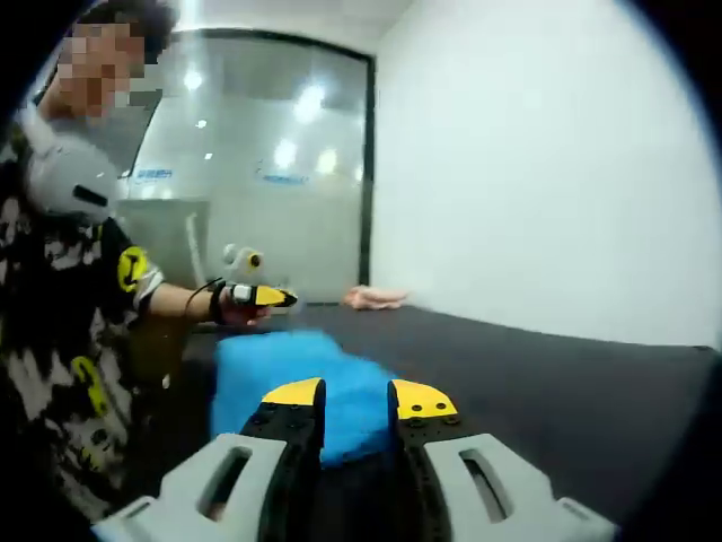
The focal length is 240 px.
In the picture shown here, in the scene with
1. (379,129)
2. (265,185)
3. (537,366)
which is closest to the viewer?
(537,366)

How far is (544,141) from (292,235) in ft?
3.348

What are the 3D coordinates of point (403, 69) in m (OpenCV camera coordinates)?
(0.228, -1.054, 0.902)

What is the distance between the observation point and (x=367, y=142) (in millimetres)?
1180

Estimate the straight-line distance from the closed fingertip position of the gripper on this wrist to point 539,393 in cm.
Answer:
21.4

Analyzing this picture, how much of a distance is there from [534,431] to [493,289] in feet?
1.673

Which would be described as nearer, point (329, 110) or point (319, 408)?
point (319, 408)

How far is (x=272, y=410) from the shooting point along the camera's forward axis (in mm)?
74

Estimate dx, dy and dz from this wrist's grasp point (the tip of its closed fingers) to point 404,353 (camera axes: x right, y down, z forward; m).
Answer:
(0.061, 0.079, 0.235)

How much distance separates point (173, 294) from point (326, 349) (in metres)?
0.342

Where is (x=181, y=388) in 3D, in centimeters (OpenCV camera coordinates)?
(-19.0, 12.6, 17.7)

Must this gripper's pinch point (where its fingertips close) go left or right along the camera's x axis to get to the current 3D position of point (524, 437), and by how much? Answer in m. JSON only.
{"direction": "right", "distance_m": 0.121}

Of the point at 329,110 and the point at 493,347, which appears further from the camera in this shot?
the point at 329,110

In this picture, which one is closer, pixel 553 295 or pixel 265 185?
pixel 553 295

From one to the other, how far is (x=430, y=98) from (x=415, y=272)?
727 mm

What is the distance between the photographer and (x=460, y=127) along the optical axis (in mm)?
648

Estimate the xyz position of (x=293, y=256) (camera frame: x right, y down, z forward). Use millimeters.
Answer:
(-301, -63, 1058)

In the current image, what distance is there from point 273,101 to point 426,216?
3.188 ft

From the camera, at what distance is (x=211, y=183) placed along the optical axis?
0.857m

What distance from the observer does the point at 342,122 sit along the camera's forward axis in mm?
1119

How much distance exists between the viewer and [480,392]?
216mm

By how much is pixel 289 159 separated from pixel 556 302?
1.158 meters

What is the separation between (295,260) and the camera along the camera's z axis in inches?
41.76

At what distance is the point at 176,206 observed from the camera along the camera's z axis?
78.8 centimetres

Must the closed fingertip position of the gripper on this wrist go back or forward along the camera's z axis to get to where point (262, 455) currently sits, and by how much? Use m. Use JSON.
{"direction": "back", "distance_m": 0.080}

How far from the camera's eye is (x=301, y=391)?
9.0 centimetres

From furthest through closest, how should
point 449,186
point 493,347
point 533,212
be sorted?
point 449,186, point 533,212, point 493,347
